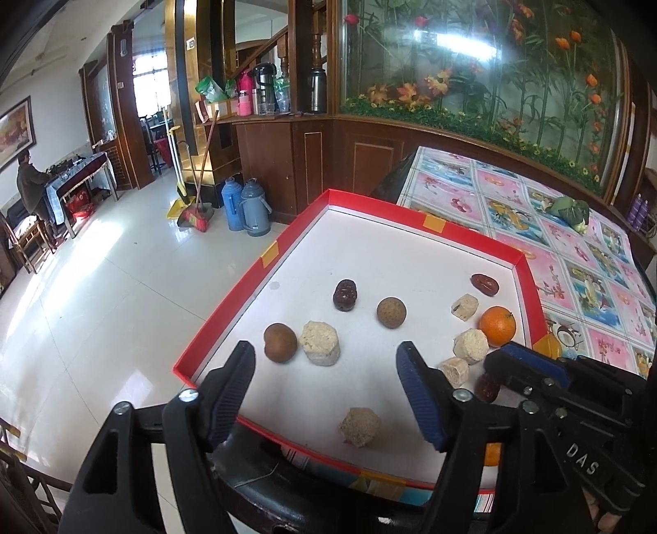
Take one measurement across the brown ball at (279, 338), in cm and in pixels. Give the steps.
Physical size: about 2.6 cm
Endpoints: (279, 323), (281, 362)
Size in the image = sqrt((281 - 279)^2 + (362 - 323)^2) = 39 px
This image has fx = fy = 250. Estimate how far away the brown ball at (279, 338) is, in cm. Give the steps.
Depth = focal length * physical size / size in the image = 250 * 2.6 / 39 = 16.7 cm
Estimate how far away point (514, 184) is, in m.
0.468
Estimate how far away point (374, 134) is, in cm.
119.9
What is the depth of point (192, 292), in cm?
126.5
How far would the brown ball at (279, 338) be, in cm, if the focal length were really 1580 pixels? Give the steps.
Depth = focal length * physical size / size in the image = 1580 * 2.6 / 39 = 105.3 cm
